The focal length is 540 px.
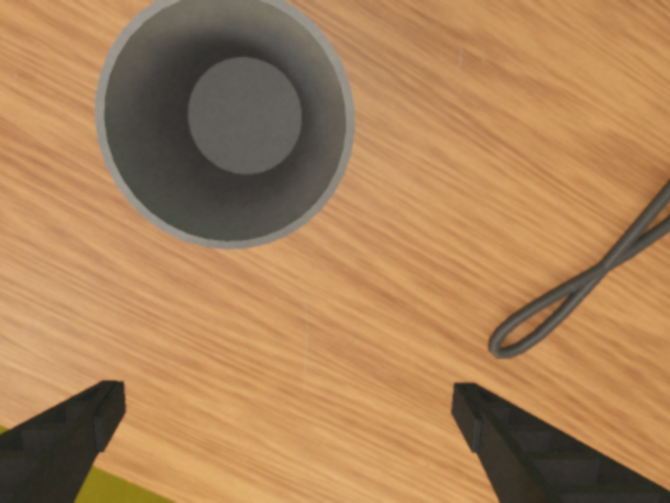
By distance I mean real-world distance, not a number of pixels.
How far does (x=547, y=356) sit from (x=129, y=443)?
0.789ft

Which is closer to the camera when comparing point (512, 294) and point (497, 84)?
point (497, 84)

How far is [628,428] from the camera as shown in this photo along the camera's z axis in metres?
0.33

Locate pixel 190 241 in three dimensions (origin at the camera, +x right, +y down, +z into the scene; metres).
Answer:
(-0.050, -0.004, 0.186)

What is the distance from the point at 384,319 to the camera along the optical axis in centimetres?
29.3

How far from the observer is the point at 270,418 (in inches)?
11.97

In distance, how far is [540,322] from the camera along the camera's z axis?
30.1cm

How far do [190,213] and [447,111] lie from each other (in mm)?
138

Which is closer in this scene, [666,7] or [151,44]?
[151,44]

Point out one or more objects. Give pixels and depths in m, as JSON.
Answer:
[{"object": "cup", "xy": [225, 119], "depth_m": 0.254}]

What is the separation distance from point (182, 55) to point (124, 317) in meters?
0.14

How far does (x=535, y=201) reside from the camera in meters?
0.28

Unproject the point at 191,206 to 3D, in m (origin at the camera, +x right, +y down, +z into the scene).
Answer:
(-0.055, -0.018, 0.207)

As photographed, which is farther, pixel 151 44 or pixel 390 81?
pixel 390 81

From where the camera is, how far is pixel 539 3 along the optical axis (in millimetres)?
257

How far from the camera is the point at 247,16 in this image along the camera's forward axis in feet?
0.61

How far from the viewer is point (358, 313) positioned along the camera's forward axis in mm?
291

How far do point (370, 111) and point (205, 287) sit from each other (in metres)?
0.12
